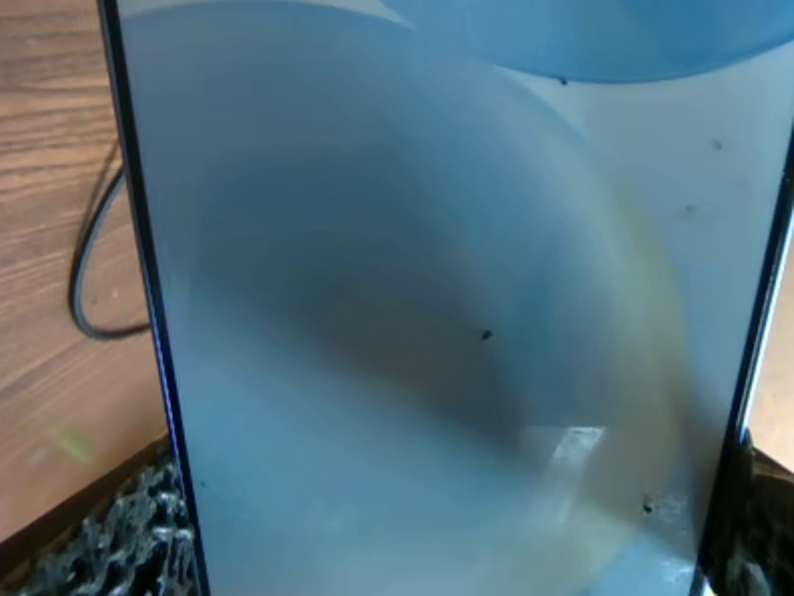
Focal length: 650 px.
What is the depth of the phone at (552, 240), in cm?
7.5
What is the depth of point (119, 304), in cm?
37.3
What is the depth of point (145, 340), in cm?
43.0
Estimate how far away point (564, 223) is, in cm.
7.3
